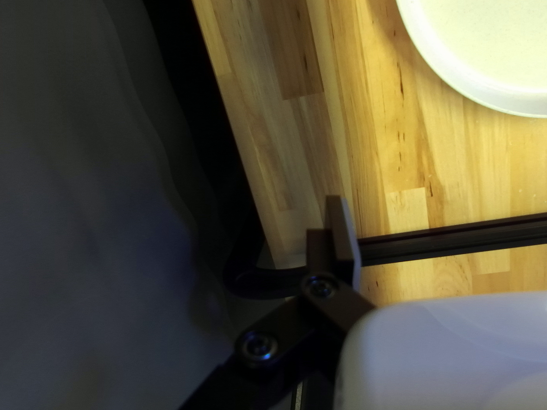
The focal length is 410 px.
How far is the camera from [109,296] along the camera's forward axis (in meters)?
0.335

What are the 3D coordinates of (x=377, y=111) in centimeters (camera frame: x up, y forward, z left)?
(7.6, 32.6, -8.5)

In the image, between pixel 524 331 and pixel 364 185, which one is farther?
pixel 364 185

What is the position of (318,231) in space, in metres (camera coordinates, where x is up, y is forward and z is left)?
(-0.009, 0.135, -0.015)

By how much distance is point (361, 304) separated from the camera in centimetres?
9.6

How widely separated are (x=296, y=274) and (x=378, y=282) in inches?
3.48

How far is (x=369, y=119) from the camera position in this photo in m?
0.330

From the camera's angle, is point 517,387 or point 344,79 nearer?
point 517,387

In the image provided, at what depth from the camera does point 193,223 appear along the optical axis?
1.550ft

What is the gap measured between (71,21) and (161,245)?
208mm

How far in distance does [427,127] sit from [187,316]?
0.304 meters

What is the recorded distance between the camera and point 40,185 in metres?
0.291

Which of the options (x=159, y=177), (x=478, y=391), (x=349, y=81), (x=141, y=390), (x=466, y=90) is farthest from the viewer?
(x=159, y=177)

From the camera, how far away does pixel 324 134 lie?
34.1 cm

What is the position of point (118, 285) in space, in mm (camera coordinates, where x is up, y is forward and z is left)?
(-68, 347, 130)

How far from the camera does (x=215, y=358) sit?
0.476 metres

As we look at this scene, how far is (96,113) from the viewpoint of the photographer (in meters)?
0.352

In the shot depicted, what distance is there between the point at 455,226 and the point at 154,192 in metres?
0.290

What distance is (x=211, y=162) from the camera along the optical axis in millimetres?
494

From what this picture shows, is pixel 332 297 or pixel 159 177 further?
pixel 159 177

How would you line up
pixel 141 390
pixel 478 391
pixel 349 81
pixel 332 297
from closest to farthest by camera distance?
pixel 478 391 < pixel 332 297 < pixel 349 81 < pixel 141 390

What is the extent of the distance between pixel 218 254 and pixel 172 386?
16.4cm

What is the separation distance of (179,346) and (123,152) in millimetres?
198
